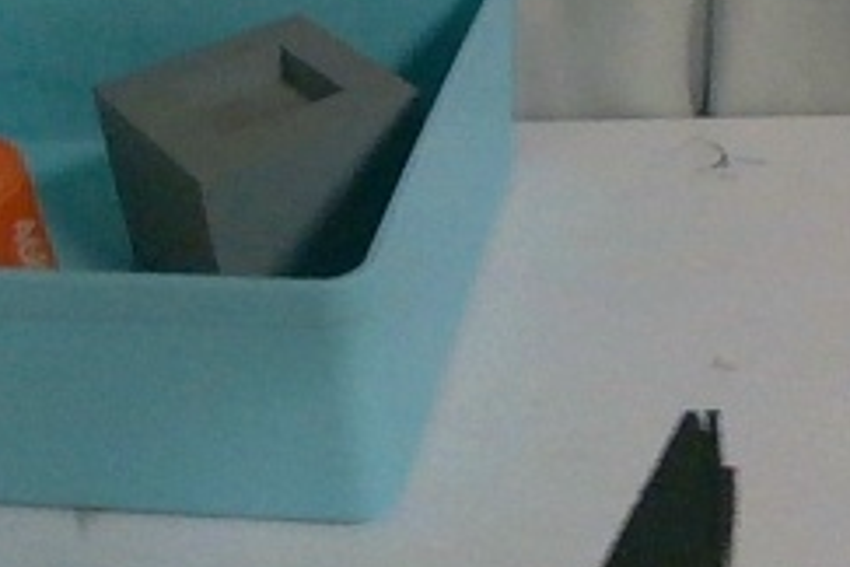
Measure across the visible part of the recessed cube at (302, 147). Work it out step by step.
True size ≈ 11.7 cm
Endpoints: (118, 194), (407, 122)
Size in the image = √((407 - 118)² + (194 - 122)²) = 298 px
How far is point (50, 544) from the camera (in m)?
0.444
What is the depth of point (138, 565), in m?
0.436
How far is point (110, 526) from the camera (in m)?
0.450
